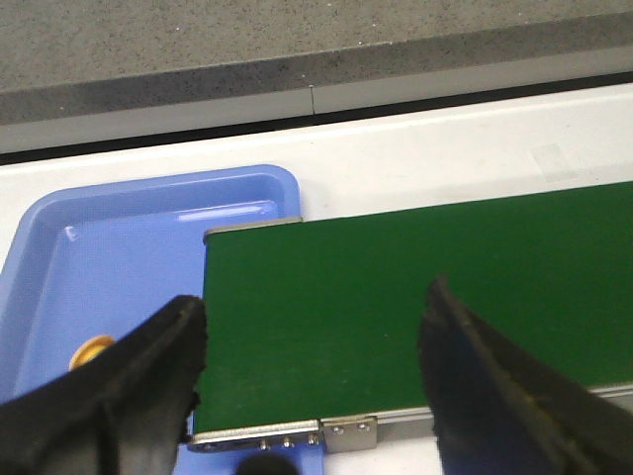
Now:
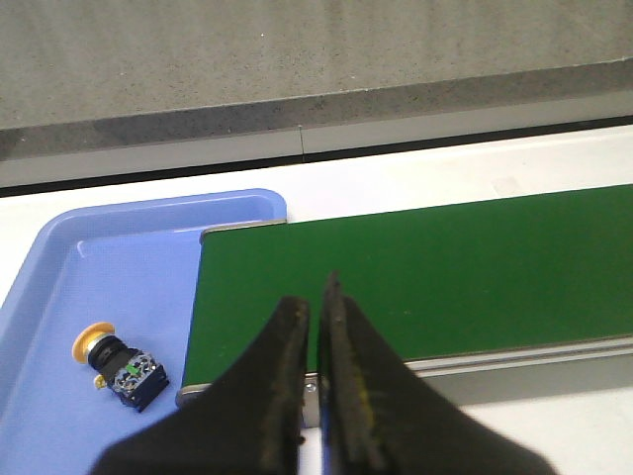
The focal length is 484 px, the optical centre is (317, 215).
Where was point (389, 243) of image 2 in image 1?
[424, 250]
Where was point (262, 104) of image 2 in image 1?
[267, 62]
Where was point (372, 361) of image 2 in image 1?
on the gripper
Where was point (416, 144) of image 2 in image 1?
[444, 102]
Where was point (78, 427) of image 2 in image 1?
hidden
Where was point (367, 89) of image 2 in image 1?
[391, 42]
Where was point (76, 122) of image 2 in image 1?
[49, 87]
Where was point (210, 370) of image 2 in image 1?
[226, 417]
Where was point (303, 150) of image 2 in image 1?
[313, 111]
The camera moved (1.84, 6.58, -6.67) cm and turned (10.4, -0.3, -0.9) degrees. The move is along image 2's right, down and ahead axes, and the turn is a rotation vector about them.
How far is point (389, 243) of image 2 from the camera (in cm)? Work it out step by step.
In image 1: (424, 250)
Lens distortion: small
With the camera's turn undone = (424, 250) rotated by (-10.4, 0.3, 0.9) degrees = (429, 342)
Shift in y = 342 - 243 = 99 px
Pixels from centre = 342 - 215 = 127 px
Depth = (focal length * move down - pixels from centre * move ahead) / shift = (484 * 6.58 - 127 * (-6.67)) / 99 = (3184.72 - (-847.09)) / 99 = 4031.81 / 99 = 40.7 cm
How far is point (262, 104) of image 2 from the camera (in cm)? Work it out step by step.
In image 1: (267, 62)
Lens distortion: small
With the camera's turn undone = (267, 62) rotated by (-10.4, 0.3, 0.9) degrees = (273, 154)
Shift in y = 154 - 104 = 50 px
Pixels from centre = 154 - 215 = -61 px
Depth = (focal length * move down - pixels from centre * move ahead) / shift = (484 * 6.58 - (-61) * (-6.67)) / 50 = (3184.72 - 406.87) / 50 = 2777.85 / 50 = 55.6 cm
